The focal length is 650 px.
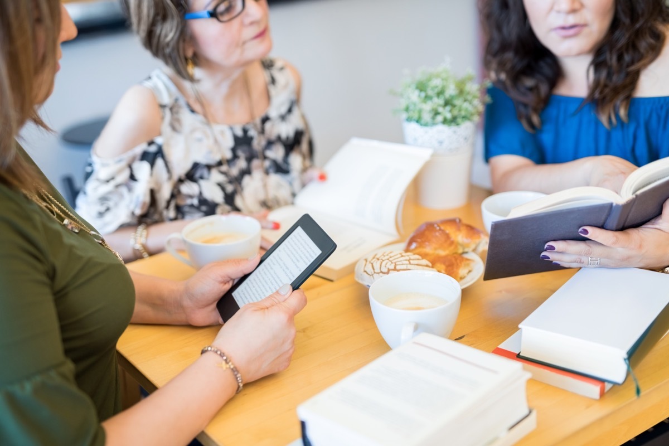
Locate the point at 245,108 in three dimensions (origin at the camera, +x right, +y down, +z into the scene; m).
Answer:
(-0.24, -0.31, 1.76)

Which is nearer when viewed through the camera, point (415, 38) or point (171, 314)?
point (171, 314)

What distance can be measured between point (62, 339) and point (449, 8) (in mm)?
2804

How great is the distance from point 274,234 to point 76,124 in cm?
136

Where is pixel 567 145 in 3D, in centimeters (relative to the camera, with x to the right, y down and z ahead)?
(58, -19, 160)

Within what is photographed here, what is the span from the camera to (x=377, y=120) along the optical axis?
3184 mm

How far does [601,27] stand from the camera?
1462 millimetres

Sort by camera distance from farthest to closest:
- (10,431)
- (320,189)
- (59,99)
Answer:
(59,99)
(320,189)
(10,431)

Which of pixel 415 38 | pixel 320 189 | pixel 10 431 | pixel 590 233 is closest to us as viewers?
pixel 10 431

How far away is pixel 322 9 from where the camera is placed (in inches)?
110

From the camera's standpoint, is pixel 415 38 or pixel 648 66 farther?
pixel 415 38

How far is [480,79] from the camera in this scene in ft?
11.3

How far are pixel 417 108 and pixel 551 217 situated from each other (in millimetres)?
567

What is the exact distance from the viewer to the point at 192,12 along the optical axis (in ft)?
4.99

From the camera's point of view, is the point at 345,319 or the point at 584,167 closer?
the point at 345,319

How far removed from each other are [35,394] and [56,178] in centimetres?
196

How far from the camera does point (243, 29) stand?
1546 mm

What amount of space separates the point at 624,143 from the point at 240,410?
3.78 ft

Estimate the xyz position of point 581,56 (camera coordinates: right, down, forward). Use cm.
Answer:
(60, -40, 155)

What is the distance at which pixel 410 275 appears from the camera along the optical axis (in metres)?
0.96

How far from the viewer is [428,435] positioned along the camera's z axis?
2.02ft

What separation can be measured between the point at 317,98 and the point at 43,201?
214 cm

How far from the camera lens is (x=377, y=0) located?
116 inches
